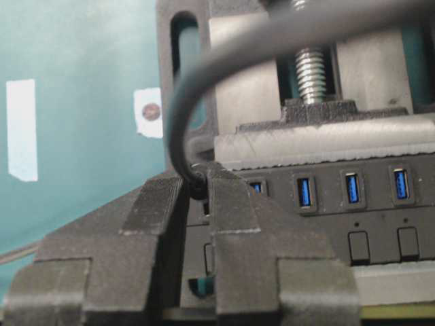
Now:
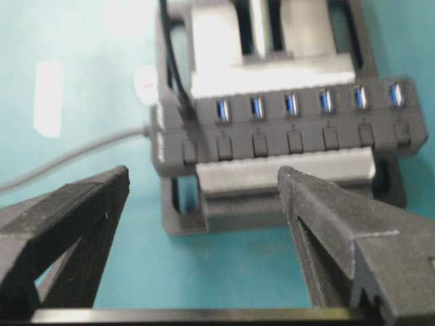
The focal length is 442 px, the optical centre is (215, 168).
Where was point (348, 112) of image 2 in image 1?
[433, 204]
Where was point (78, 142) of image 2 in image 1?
[65, 191]
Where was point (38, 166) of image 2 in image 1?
[17, 223]
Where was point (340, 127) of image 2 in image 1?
[421, 227]
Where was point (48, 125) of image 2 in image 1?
[24, 167]
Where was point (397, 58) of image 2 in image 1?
out of view
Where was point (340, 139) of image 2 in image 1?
[420, 245]
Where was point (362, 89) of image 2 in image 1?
out of view
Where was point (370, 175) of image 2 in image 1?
out of view
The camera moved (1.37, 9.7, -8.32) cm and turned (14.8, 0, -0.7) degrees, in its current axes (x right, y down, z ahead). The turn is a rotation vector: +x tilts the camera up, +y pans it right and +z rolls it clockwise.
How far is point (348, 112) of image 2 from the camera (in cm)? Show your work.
In image 1: (433, 204)
Lens distortion: small
Without the rotation = (433, 204) rotated by (-14.8, 0, 0.7) degrees = (444, 327)
Shift in y = 327 - 112 = 215 px
Pixels from centre = 327 - 168 = 159 px
Depth = (focal length * move down - pixels from centre * move ahead) / shift = (442 * 9.7 - 159 * (-8.32)) / 215 = (4287.4 - (-1322.88)) / 215 = 5610.28 / 215 = 26.1 cm
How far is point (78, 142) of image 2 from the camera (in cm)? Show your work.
In image 1: (65, 191)
Lens distortion: small
Without the rotation = (65, 191) rotated by (-14.8, 0, 0.7) degrees = (57, 308)
Shift in y = 308 - 142 = 166 px
Pixels from centre = 308 - 168 = 140 px
Depth = (focal length * move down - pixels from centre * move ahead) / shift = (442 * 9.7 - 140 * (-8.32)) / 166 = (4287.4 - (-1164.8)) / 166 = 5452.2 / 166 = 32.8 cm
